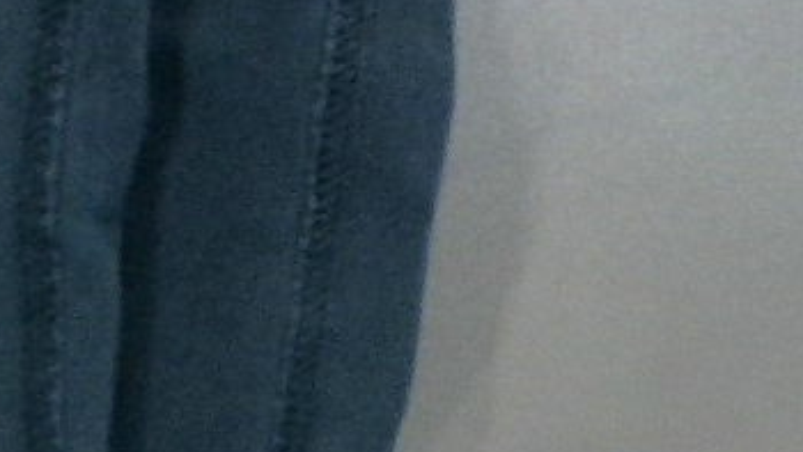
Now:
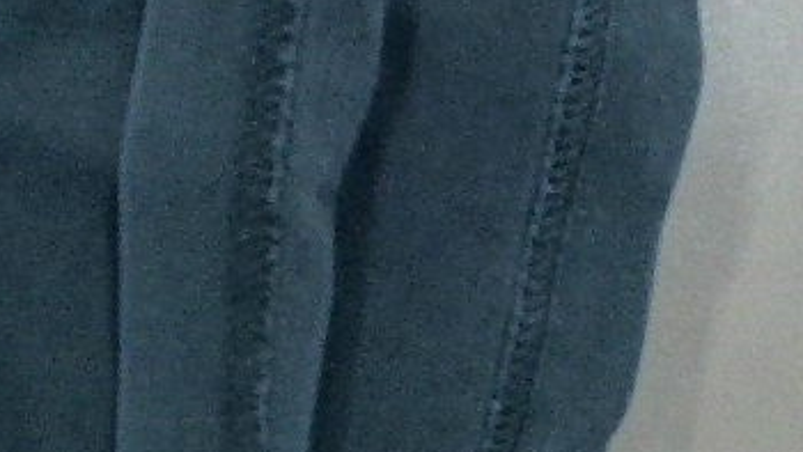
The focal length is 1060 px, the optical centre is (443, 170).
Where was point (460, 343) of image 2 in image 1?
[242, 348]
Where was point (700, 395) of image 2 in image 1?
[492, 384]
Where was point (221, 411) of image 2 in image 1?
[19, 422]
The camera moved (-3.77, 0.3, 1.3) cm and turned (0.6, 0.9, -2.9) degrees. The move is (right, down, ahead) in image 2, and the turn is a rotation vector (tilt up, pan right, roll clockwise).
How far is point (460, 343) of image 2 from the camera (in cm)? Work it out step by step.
Match in image 1: (242, 348)
Lens distortion: small
Corrected for the turn = (242, 348) rotated by (-0.6, -0.9, 2.9) degrees = (215, 349)
Disparity in x = 215 - 460 = -245 px
Pixels from centre = 215 - 443 = -228 px
Depth = (focal length * move right - pixels from centre * move ahead) / disparity = (1060 * (-3.77) - (-228) * 1.3) / (-245) = (-3996.2 - (-296.4)) / (-245) = -3699.8 / (-245) = 15.1 cm
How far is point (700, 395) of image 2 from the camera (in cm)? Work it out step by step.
Match in image 1: (492, 384)
Lens distortion: small
Corrected for the turn = (492, 384) rotated by (-0.6, -0.9, 2.9) degrees = (464, 397)
Disparity in x = 464 - 700 = -236 px
Pixels from centre = 464 - 443 = 21 px
Depth = (focal length * move right - pixels from centre * move ahead) / disparity = (1060 * (-3.77) - 21 * 1.3) / (-236) = (-3996.2 - 27.3) / (-236) = -4023.5 / (-236) = 17.0 cm
